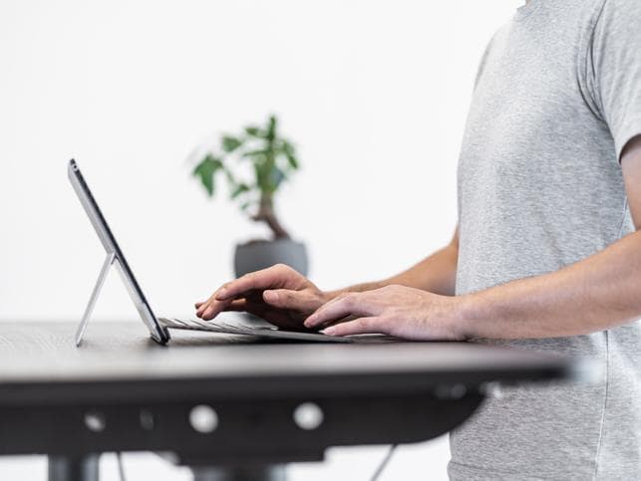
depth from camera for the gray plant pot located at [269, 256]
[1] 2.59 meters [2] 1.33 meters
1
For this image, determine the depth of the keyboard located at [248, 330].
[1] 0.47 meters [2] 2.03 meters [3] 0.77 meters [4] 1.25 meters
4
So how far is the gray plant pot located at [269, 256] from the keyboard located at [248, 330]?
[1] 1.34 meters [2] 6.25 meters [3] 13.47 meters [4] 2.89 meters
1
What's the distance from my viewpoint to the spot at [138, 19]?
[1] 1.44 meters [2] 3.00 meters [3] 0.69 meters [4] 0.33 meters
2
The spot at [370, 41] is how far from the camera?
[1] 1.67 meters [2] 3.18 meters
2
